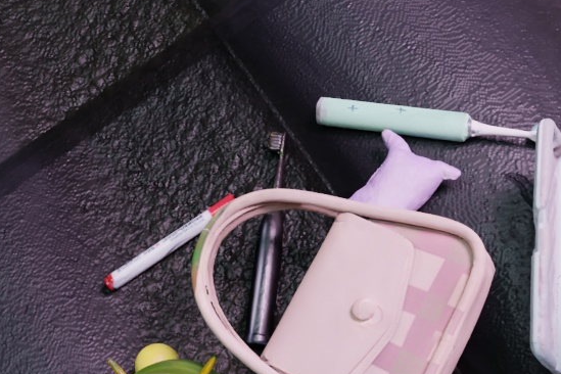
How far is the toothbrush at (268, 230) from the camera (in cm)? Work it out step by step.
Opposite edges: (279, 133), (257, 350)
True span across the line of sight ≈ 20.0 cm
Span in pixels = √((279 - 257)² + (350 - 133)²) = 218 px
Focal length ≈ 940 px
Depth = focal length × true span / span in pixels = 940 × 20.0 / 218 = 86.2 cm
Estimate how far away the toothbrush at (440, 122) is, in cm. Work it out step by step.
Opposite edges: (315, 109), (536, 136)
True span across the line of sight ≈ 20.3 cm
Span in pixels = √((536 - 315)² + (136 - 109)²) = 223 px
Depth = focal length × true span / span in pixels = 940 × 20.3 / 223 = 85.6 cm
